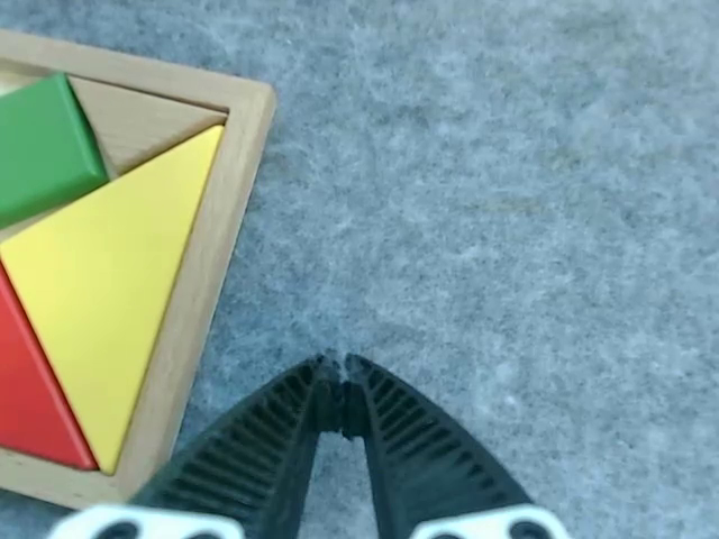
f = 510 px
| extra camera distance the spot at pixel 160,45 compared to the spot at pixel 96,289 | 2.5cm. |
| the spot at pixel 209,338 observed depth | 13.9cm. |
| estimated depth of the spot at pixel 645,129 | 14.9cm. |
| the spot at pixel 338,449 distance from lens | 13.2cm. |
